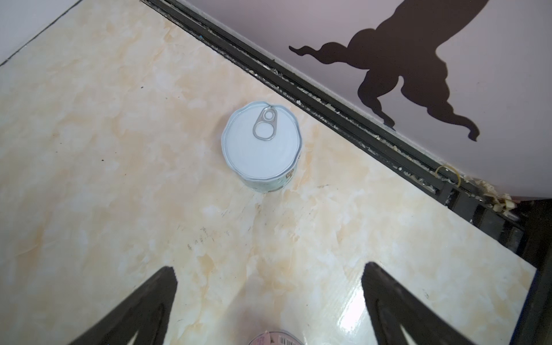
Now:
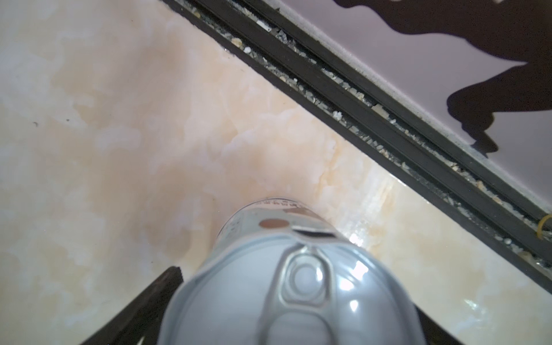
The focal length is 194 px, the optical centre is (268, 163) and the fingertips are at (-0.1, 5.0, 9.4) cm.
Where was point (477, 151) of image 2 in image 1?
[388, 127]
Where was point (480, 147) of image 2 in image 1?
[387, 123]
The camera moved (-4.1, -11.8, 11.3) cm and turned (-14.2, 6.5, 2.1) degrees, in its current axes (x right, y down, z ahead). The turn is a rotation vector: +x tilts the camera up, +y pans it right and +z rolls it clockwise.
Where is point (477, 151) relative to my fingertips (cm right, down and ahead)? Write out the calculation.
In image 1: (388, 127)
Lens distortion: small
Corrected for the turn = (388, 127) rotated by (14.2, -6.5, -2.1) degrees = (365, 74)
Shift in x = 365 - 477 = -112 px
Pixels from centre = 365 - 268 = 97 px
Depth = (focal length * move right - pixels from centre * move ahead) / shift = (194 * (-4.1) - 97 * 11.3) / (-112) = (-795.4 - 1096.1) / (-112) = -1891.5 / (-112) = 16.9 cm
Right of the camera = (x - centre x) * depth / focal length = (477 - 268) * 16.9 / 194 = 18.2 cm
Down from the camera = (y - centre y) * depth / focal length = (151 - 163) * 16.9 / 194 = -1.0 cm
From the fingertips = (right, down, depth) - fingertips = (18.2, -1.0, 16.9) - (-0.1, 5.0, 9.4) = (18.3, -6.0, 7.5) cm
If I closed now, would that point be between the fingertips? no
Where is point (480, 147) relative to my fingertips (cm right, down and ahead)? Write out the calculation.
In image 1: (387, 123)
Lens distortion: small
Corrected for the turn = (387, 123) rotated by (14.2, -6.5, -2.1) degrees = (365, 69)
Shift in x = 365 - 480 = -115 px
Pixels from centre = 365 - 268 = 97 px
Depth = (focal length * move right - pixels from centre * move ahead) / shift = (194 * (-4.1) - 97 * 11.3) / (-115) = (-795.4 - 1096.1) / (-115) = -1891.5 / (-115) = 16.4 cm
Right of the camera: about 18.1 cm
Down from the camera: about -1.3 cm
From the fingertips = (right, down, depth) - fingertips = (18.1, -1.3, 16.4) - (-0.1, 5.0, 9.4) = (18.2, -6.3, 7.0) cm
If I closed now, would that point be between the fingertips? no
